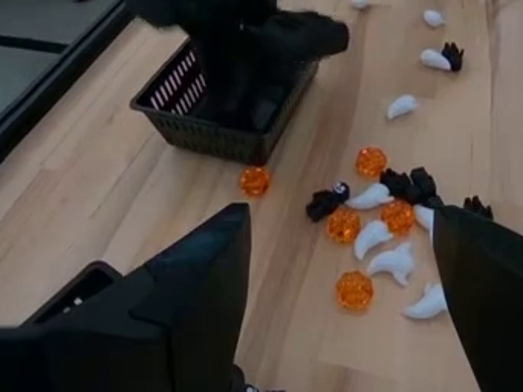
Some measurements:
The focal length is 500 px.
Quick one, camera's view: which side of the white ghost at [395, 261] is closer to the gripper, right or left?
left
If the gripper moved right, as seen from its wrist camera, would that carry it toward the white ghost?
yes
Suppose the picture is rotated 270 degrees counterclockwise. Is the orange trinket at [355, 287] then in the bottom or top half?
bottom
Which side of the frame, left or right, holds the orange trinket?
right
